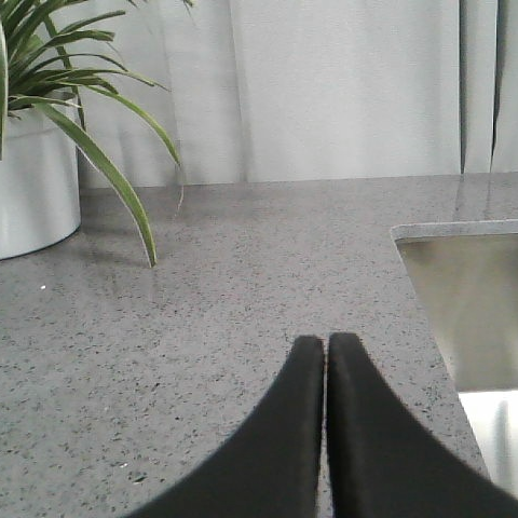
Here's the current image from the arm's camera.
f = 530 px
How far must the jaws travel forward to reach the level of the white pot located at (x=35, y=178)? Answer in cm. 36.4 cm
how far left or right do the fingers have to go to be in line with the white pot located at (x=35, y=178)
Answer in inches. Left: 9.9 in
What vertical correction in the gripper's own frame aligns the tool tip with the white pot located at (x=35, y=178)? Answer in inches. Down: 2.3 in
